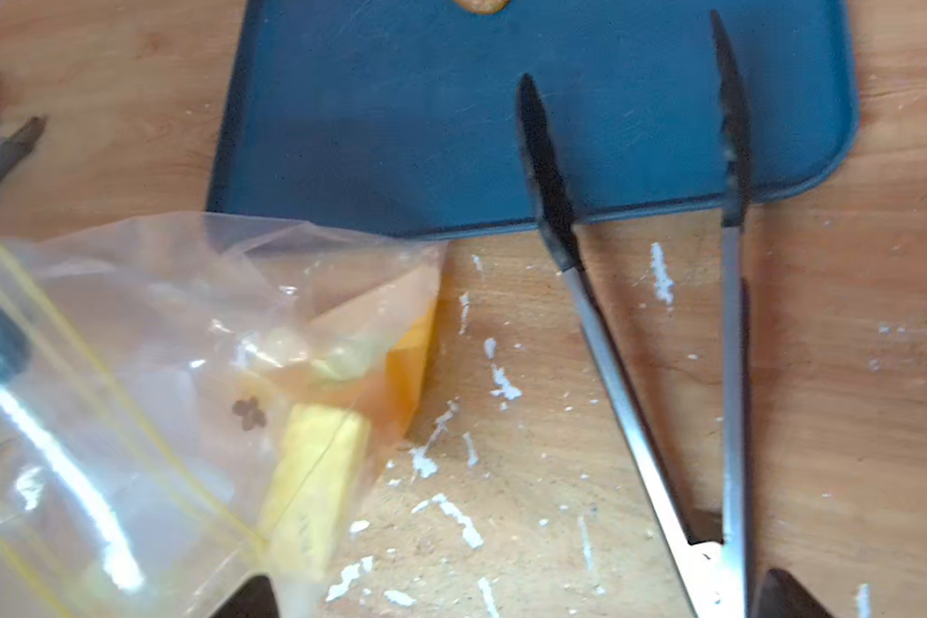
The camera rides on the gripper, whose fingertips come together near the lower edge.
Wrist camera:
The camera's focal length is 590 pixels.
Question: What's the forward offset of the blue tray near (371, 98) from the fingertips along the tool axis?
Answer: 32.0 centimeters

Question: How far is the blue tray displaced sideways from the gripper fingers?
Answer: 9.8 centimeters left

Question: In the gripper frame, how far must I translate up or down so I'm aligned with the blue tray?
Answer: 0.9 centimeters up

